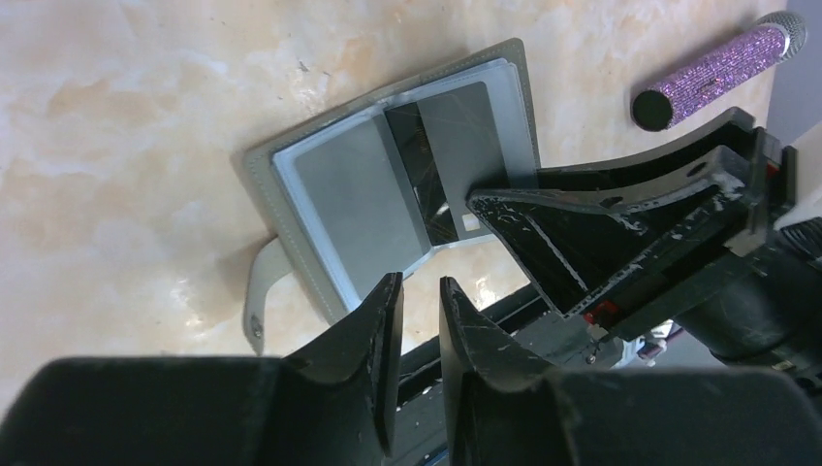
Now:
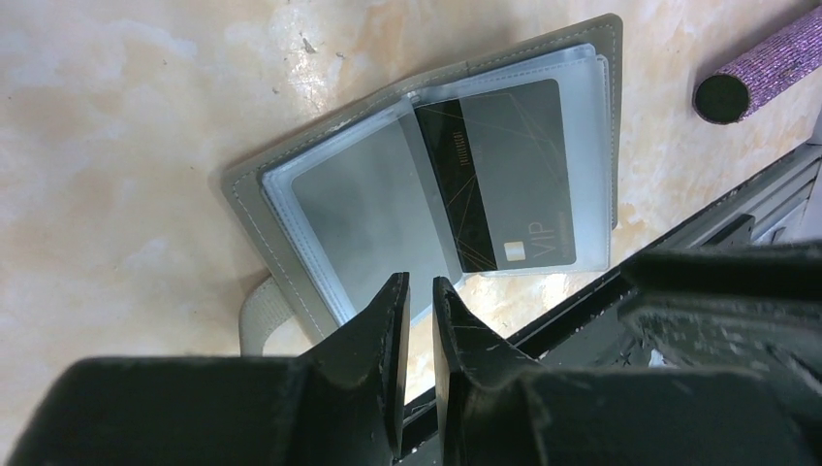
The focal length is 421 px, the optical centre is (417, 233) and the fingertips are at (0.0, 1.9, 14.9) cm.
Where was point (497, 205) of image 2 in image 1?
[452, 184]
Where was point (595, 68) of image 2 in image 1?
[509, 72]
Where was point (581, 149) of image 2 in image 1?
[508, 132]
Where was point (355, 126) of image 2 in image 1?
[339, 122]
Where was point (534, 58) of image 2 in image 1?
[467, 69]
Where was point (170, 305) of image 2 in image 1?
[202, 252]
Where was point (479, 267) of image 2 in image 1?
[443, 238]
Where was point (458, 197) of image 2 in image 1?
[422, 179]
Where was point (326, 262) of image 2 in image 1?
[321, 228]
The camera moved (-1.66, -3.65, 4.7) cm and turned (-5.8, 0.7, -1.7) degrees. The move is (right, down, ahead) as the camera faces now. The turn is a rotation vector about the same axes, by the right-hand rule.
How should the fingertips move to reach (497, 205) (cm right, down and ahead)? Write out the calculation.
In image 1: (452, 184)
Lens distortion: small
With the camera's turn undone = (452, 184) rotated by (5.8, -0.7, 1.7) degrees = (449, 141)
Parallax in y = 141 - 205 = -64 px
Pixels from centre = 141 - 233 = -92 px
Depth = (focal length × move down - pixels from centre × move ahead) / parallax = (421 × (-3.65) - (-92) × 4.7) / (-64) = (-1536.65 - (-432.4)) / (-64) = -1104.25 / (-64) = 17.3 cm
Right of the camera = (x - centre x) × depth / focal length = (497 - 417) × 17.3 / 421 = 3.3 cm
Down from the camera = (y - centre y) × depth / focal length = (205 - 233) × 17.3 / 421 = -1.2 cm
Offset = (right, down, depth) - fingertips = (3.3, -1.2, 17.3) - (0.0, 1.9, 14.9) = (3.3, -3.1, 2.4) cm
Between the fingers? no
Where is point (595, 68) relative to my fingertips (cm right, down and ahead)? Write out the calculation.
In image 1: (509, 72)
Lens distortion: small
With the camera's turn undone = (509, 72) rotated by (5.8, -0.7, 1.7) degrees = (513, 24)
Parallax in x = 513 - 595 = -82 px
Pixels from centre = 513 - 417 = 96 px
Depth = (focal length × move right - pixels from centre × move ahead) / parallax = (421 × (-1.66) - 96 × 4.7) / (-82) = (-698.86 - 451.2) / (-82) = -1150.06 / (-82) = 14.0 cm
Right of the camera = (x - centre x) × depth / focal length = (595 - 417) × 14.0 / 421 = 5.9 cm
Down from the camera = (y - centre y) × depth / focal length = (68 - 233) × 14.0 / 421 = -5.5 cm
Offset = (right, down, depth) - fingertips = (5.9, -5.5, 14.0) - (0.0, 1.9, 14.9) = (5.9, -7.4, -0.9) cm
Between the fingers? no
